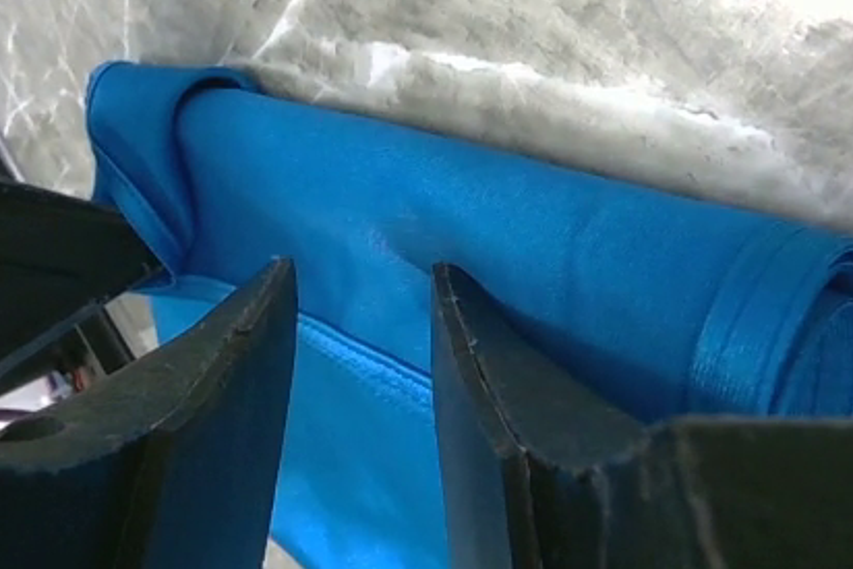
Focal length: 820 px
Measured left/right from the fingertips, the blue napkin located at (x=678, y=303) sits 4.4 cm right.
